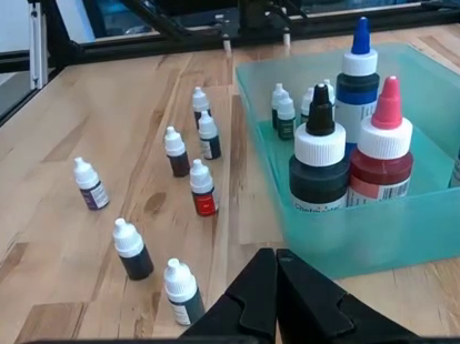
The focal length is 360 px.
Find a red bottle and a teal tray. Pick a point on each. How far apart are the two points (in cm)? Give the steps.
Red bottle: at (382, 159), depth ≈ 19.7 cm
Teal tray: at (439, 223), depth ≈ 20.7 cm
Offset across the image ≈ 5.1 cm
Depth offset = 20.7 - 19.7 = 1.0 cm
Distance = sqrt(offset across the image^2 + depth offset^2) = sqrt(5.1^2 + 1.0^2) = 5.2 cm
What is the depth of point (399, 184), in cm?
20.5
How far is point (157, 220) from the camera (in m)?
0.300
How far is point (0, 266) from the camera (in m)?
0.276
